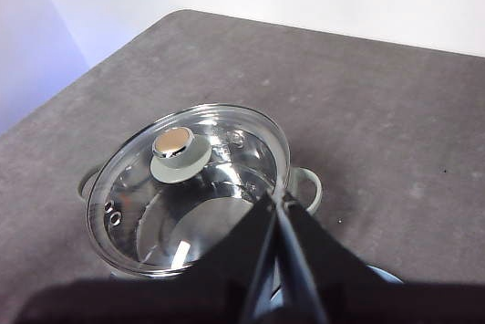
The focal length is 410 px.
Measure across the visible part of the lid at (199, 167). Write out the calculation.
Actual size ≈ 23.6 cm
Edges: (99, 253), (263, 114)
Size in pixels = √((263 − 99)² + (253 − 114)²) = 215 px
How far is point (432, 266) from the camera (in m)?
0.489
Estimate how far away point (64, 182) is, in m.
0.694
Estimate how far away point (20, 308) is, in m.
0.535
